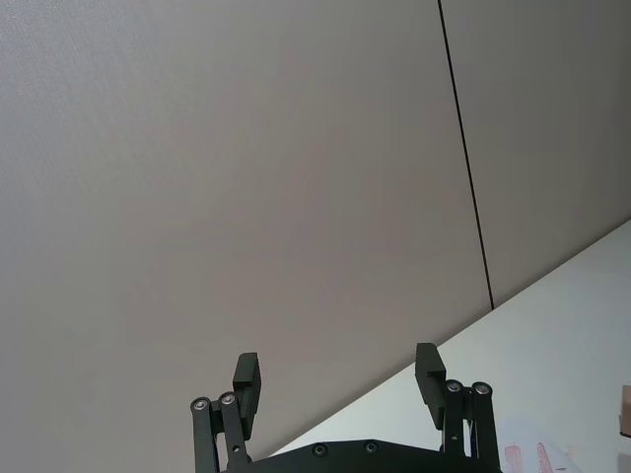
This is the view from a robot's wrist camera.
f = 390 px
Pixel x=40, y=73 and pixel x=414, y=147: distance? Answer in centimetres. Answer: 36.0 cm
Pixel x=414, y=147 and pixel x=474, y=379: which one is nearer to the camera? Answer: pixel x=474, y=379
Calculate the distance from pixel x=319, y=113 to pixel x=474, y=379. Answer in centimetres. Answer: 30.5 cm
How far back from the lens is pixel x=319, y=113? Answer in centimetres. Answer: 38.8 cm
Which is nearer to the camera, would you say: pixel x=387, y=394 or pixel x=40, y=73? Answer: pixel x=40, y=73
Is the camera closer to pixel x=400, y=229 than to pixel x=592, y=78? Return a boolean. Answer: true
